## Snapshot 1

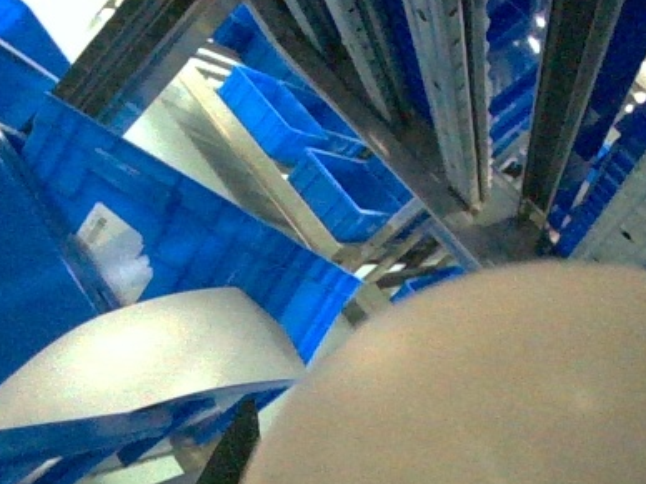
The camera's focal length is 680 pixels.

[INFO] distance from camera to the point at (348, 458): 0.06 m.
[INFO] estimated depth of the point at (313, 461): 0.07 m.
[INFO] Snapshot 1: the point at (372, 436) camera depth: 0.06 m.
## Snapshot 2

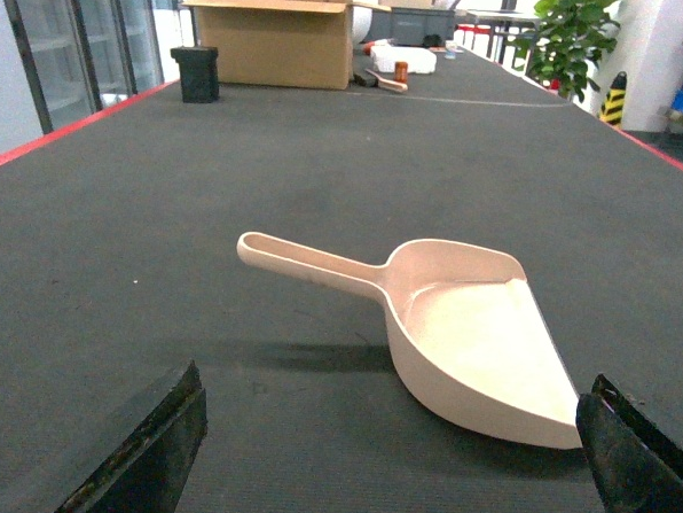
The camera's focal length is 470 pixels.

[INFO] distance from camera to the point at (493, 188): 0.78 m.
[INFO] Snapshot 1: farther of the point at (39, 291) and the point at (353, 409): The point at (39, 291).
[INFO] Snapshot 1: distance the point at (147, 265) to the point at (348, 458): 0.63 m.
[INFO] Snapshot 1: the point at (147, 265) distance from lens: 0.67 m.
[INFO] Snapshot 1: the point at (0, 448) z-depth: 0.30 m.
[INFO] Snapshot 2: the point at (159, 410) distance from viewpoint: 0.08 m.
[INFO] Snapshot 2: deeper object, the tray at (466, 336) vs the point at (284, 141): The point at (284, 141).
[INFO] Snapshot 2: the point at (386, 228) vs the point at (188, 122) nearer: The point at (386, 228).
